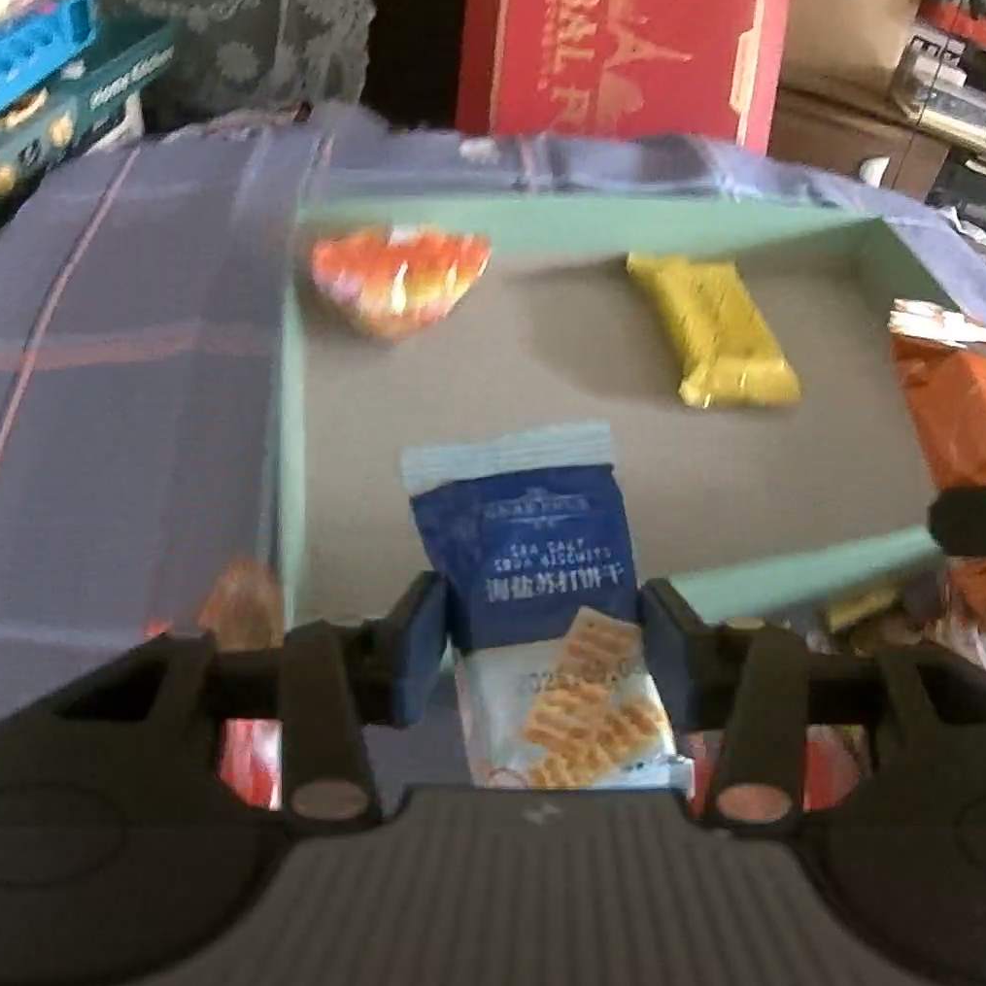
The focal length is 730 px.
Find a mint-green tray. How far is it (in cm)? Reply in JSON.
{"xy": [288, 415], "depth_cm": 28.7}
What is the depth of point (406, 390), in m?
0.354
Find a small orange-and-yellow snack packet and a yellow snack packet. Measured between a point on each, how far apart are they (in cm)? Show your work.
Small orange-and-yellow snack packet: pixel (395, 278), depth ≈ 33.0 cm
Yellow snack packet: pixel (716, 341), depth ≈ 37.7 cm
Offset in the image plane ≈ 16.3 cm
Depth offset = 37.7 - 33.0 = 4.7 cm
Distance = sqrt(offset in the image plane^2 + depth offset^2) = sqrt(16.3^2 + 4.7^2) = 17.0 cm
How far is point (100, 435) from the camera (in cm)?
31.0
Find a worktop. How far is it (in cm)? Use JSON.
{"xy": [77, 336], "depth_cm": 35.1}
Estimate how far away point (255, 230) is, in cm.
43.0
